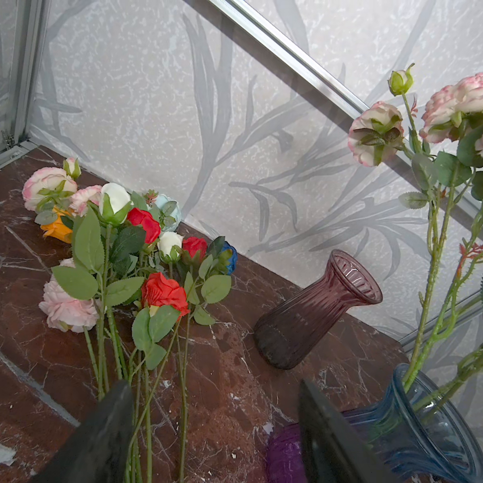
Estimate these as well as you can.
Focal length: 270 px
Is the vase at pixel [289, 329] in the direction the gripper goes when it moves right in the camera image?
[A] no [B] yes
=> B
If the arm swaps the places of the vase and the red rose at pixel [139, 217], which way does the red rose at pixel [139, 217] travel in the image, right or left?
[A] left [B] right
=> B
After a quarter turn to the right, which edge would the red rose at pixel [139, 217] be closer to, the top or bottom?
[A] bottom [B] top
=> B
